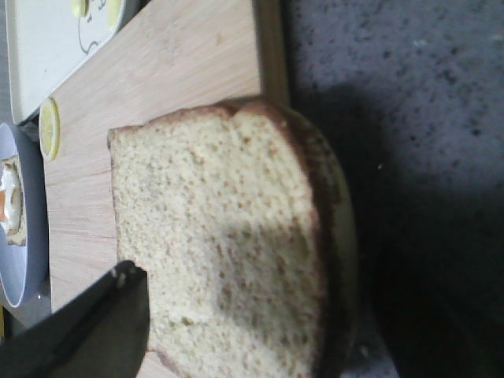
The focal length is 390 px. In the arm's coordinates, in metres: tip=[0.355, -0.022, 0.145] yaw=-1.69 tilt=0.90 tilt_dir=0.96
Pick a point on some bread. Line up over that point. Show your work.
Bread: at (219, 216)
Spot straight below the gripper: (274, 282)
Error right in the picture ~ -0.026 m
Error up in the picture ~ 0.019 m
Picture right, in the arm's axes = (cos(yaw), sin(yaw)) = (cos(-1.69), sin(-1.69)) = (-0.119, -0.993)
Picture up, in the arm's axes = (-sin(yaw), cos(yaw)) = (0.993, -0.119)
Move = error right * picture right + error up * picture up = -0.026 * (-0.119, -0.993) + 0.019 * (0.993, -0.119) = (0.022, 0.024) m
Target = tip + move = (0.355, -0.022) + (0.022, 0.024) = (0.377, 0.002) m
Length of the move = sqrt(0.022**2 + 0.024**2) = 0.033 m
Already lined up (within 0.02 m)? 0.033 >= 0.02, so no
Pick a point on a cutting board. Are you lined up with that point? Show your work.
Cutting board: at (186, 53)
Spot straight below the gripper: (274, 282)
Error right in the picture ~ -0.073 m
Error up in the picture ~ 0.095 m
Picture right, in the arm's axes = (cos(yaw), sin(yaw)) = (cos(-1.69), sin(-1.69)) = (-0.119, -0.993)
Picture up, in the arm's axes = (-sin(yaw), cos(yaw)) = (0.993, -0.119)
Move = error right * picture right + error up * picture up = -0.073 * (-0.119, -0.993) + 0.095 * (0.993, -0.119) = (0.103, 0.061) m
Target = tip + move = (0.355, -0.022) + (0.103, 0.061) = (0.458, 0.039) m
Length of the move = sqrt(0.103**2 + 0.061**2) = 0.120 m
Lined up (within 0.02 m)? 0.120 >= 0.02, so no
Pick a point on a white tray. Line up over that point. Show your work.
White tray: at (51, 42)
Spot straight below the gripper: (274, 282)
Error right in the picture ~ -0.346 m
Error up in the picture ~ 0.184 m
Picture right, in the arm's axes = (cos(yaw), sin(yaw)) = (cos(-1.69), sin(-1.69)) = (-0.119, -0.993)
Picture up, in the arm's axes = (-sin(yaw), cos(yaw)) = (0.993, -0.119)
Move = error right * picture right + error up * picture up = -0.346 * (-0.119, -0.993) + 0.184 * (0.993, -0.119) = (0.224, 0.322) m
Target = tip + move = (0.355, -0.022) + (0.224, 0.322) = (0.579, 0.300) m
Length of the move = sqrt(0.224**2 + 0.322**2) = 0.392 m
Already lined up (within 0.02 m)? 0.392 >= 0.02, so no
